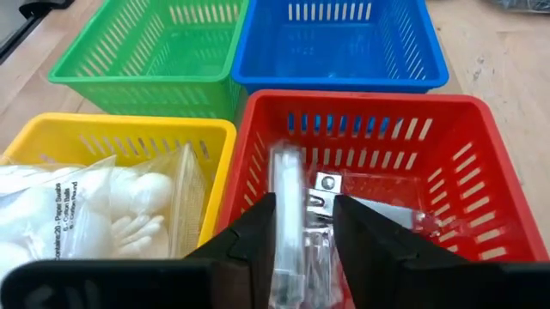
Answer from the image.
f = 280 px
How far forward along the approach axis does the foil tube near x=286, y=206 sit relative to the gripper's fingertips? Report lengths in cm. Estimated 1.9 cm.
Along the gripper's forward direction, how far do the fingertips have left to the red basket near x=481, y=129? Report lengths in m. 0.022 m.
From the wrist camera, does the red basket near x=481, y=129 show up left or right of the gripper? Going by the photo, right.
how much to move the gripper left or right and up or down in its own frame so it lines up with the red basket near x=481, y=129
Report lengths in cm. It's 7.9 cm to the right and 2.5 cm up.
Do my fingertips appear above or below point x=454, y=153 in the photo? The fingertips appear below point x=454, y=153 in the photo.
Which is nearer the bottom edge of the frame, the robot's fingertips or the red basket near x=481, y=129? The robot's fingertips are nearer the bottom of the frame than the red basket near x=481, y=129.
